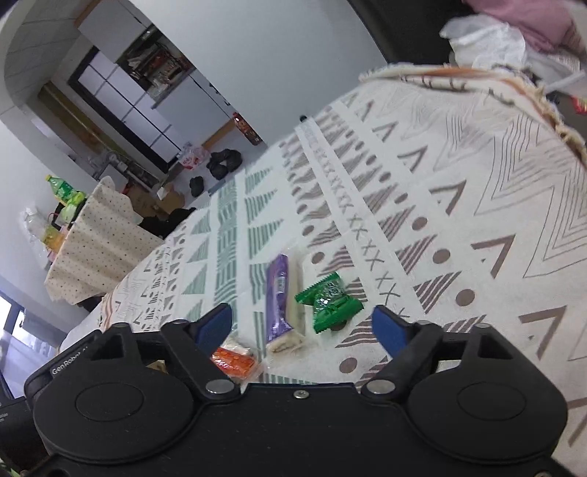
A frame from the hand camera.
Q: Which lies at the greater depth: point (195, 271) or point (390, 266)?
[A] point (195, 271) [B] point (390, 266)
A: A
Q: From where this photo was taken, how far away is point (186, 271)?
[A] 863 mm [B] 520 mm
A: B
Q: farther from camera: point (150, 119) or point (210, 192)?
[A] point (210, 192) [B] point (150, 119)
A: B
Q: In this picture, how far from the camera is point (135, 33)?
[A] 1664 mm [B] 2585 mm
A: A
Q: Can you tell how far point (404, 456) is from the camera?
[A] 35 mm [B] 77 mm
A: A
